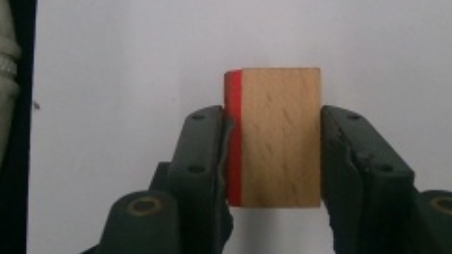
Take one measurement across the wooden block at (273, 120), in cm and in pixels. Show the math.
Physical size ≈ 3.2 cm
Endpoints: (273, 68), (273, 207)
Size in the image = 207 - 68 = 139 px
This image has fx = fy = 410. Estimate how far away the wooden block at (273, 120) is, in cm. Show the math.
Depth = focal length * physical size / size in the image = 410 * 3.2 / 139 = 9.4 cm
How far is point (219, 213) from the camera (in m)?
0.078
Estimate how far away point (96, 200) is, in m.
0.139
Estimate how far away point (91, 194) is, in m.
0.139
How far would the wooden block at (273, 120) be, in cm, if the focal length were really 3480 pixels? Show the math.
Depth = focal length * physical size / size in the image = 3480 * 3.2 / 139 = 80.1 cm
